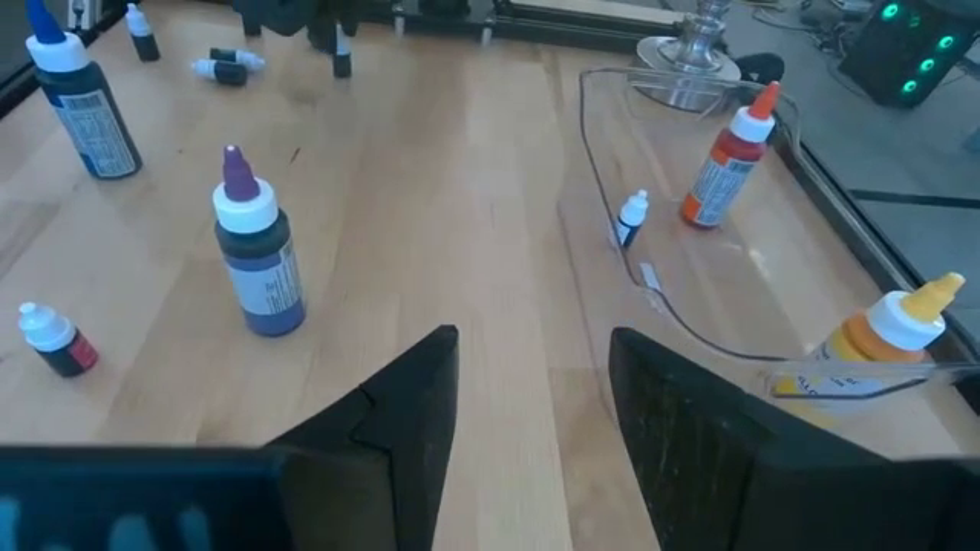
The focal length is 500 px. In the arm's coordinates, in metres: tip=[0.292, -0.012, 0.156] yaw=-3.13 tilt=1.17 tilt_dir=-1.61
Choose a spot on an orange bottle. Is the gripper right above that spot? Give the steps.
Orange bottle: at (887, 340)
Spot straight below the gripper: below the picture
Offset right in the picture ≈ 0.194 m
Offset up in the picture ≈ 0.085 m
Picture right, in the arm's axes = (cos(yaw), sin(yaw)) = (cos(-3.13), sin(-3.13)) = (-1.000, -0.012)
Picture up, in the arm's axes = (-sin(yaw), cos(yaw)) = (0.012, -1.000)
Move = offset right * picture right + offset up * picture up = 0.194 * (-1.000, -0.012) + 0.085 * (0.012, -1.000) = (-0.193, -0.087) m
Goal = tip + move = (0.292, -0.012) + (-0.193, -0.087) = (0.099, -0.099) m
Length of the move = sqrt((-0.193)^2 + (-0.087)^2) = 0.212 m
Lined up (within 0.02 m)? 0.212 >= 0.02, so no
